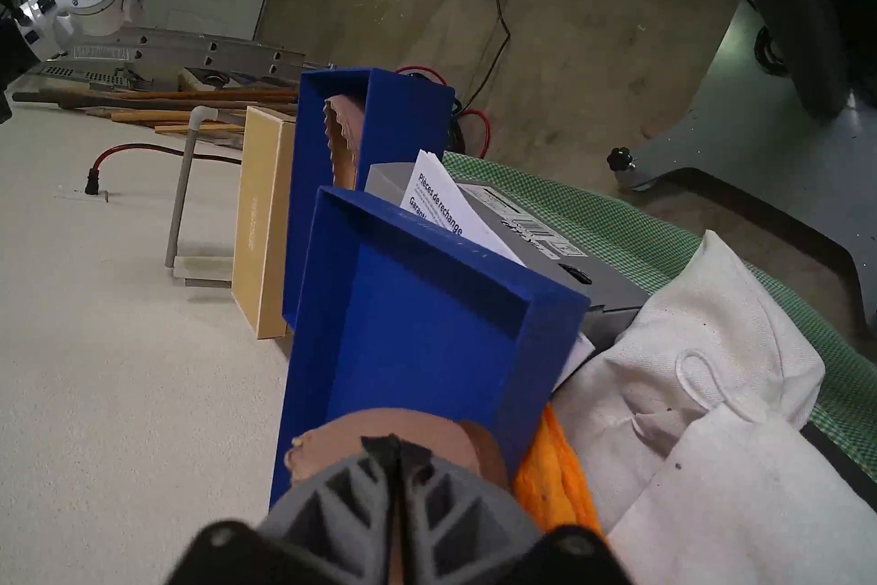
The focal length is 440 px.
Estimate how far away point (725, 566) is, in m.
0.135
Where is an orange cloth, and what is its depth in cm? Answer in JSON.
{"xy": [550, 486], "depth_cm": 17.9}
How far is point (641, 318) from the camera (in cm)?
22.9
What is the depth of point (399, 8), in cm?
197.1
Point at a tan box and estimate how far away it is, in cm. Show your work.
Location: (268, 145)
Edges: (258, 338), (266, 110)
Size in pixels = sqrt((266 - 258)^2 + (338 - 110)^2) = 228 px
Actual size ≈ 28.8 cm
Depth = focal length * actual size / size in pixels = 440 * 28.8 / 228 = 55.6 cm
